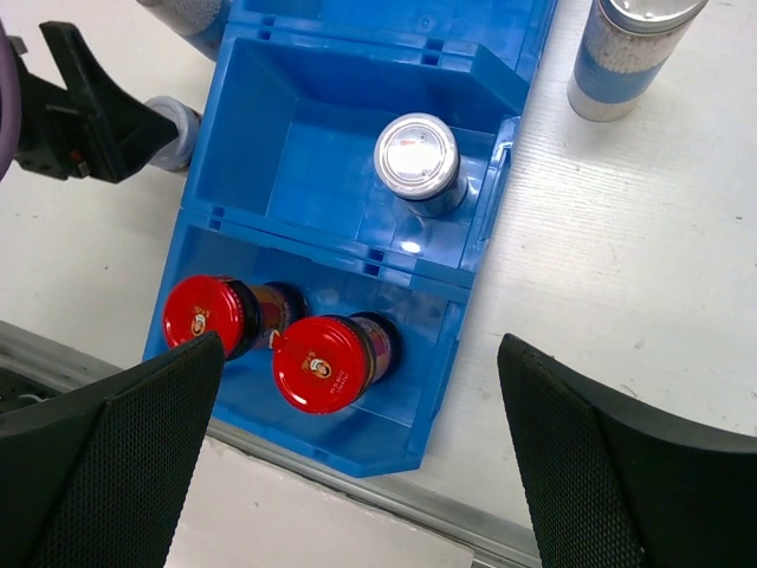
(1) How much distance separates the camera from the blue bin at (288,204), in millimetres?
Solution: 468 millimetres, roughly.
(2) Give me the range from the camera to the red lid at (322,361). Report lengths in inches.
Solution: Close to 12.1 inches.
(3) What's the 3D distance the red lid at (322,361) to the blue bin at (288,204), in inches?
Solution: Roughly 8.5 inches in a straight line.
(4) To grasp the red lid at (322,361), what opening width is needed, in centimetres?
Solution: The red lid at (322,361): about 6.6 centimetres.
